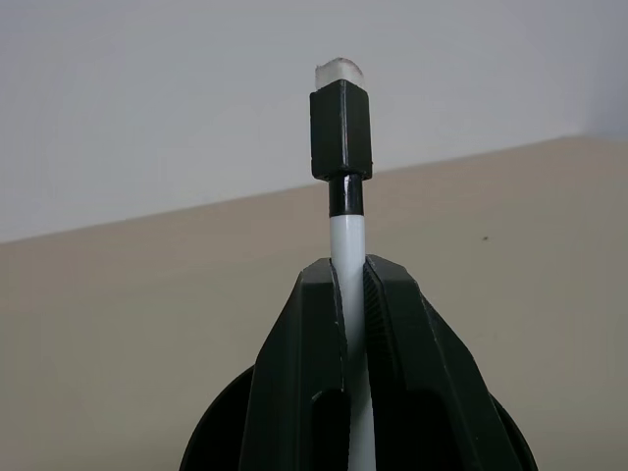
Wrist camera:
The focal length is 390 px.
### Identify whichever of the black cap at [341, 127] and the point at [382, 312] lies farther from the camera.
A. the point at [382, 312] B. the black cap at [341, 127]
B

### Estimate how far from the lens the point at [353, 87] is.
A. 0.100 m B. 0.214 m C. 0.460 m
A

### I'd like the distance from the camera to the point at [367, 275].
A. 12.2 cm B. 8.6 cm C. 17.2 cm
B

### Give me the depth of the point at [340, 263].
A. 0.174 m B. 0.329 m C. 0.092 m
C

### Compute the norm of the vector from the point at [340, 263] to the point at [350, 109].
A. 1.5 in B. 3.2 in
A

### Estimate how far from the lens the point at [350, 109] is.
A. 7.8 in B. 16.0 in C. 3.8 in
C

